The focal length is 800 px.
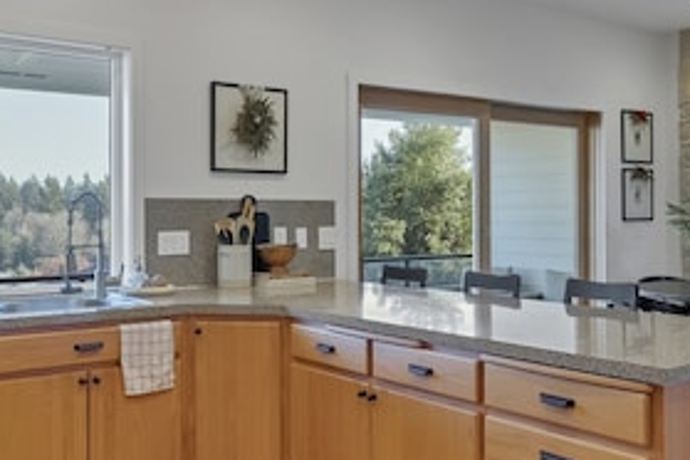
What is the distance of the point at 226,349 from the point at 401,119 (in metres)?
2.20

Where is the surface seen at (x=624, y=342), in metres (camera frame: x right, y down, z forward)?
(0.79, 0.32, 2.30)

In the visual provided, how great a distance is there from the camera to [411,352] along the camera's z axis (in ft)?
8.78

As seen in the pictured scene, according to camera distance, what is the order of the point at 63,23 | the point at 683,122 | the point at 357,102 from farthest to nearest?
the point at 683,122 → the point at 357,102 → the point at 63,23

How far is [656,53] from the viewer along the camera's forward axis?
252 inches

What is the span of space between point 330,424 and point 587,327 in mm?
1046

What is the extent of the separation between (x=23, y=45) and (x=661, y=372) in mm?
2996

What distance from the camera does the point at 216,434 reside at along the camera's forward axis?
3.34 m

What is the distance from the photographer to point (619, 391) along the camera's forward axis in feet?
6.70

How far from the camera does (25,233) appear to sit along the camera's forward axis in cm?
363

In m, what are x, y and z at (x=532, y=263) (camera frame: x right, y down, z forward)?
(1.36, 0.24, 5.87)

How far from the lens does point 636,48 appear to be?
625cm

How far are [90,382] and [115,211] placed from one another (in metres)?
1.03

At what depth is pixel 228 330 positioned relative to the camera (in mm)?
3318

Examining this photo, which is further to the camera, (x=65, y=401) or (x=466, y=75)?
(x=466, y=75)

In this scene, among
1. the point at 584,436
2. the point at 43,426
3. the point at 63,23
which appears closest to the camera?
the point at 584,436

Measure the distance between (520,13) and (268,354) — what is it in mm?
3293

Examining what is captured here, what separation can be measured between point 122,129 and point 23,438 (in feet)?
5.01

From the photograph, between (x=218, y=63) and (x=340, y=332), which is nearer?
(x=340, y=332)

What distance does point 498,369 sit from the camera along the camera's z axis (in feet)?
7.78

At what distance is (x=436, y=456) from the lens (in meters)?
2.59

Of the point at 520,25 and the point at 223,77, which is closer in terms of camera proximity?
the point at 223,77

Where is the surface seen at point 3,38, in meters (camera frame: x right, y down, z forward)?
(-1.51, -0.85, 3.50)
